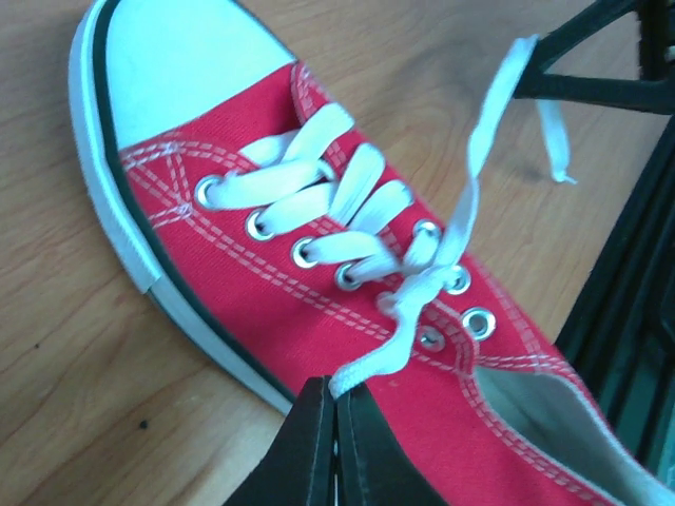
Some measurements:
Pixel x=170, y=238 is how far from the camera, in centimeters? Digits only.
11.4
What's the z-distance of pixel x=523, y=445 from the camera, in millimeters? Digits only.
134
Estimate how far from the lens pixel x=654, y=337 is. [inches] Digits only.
10.6
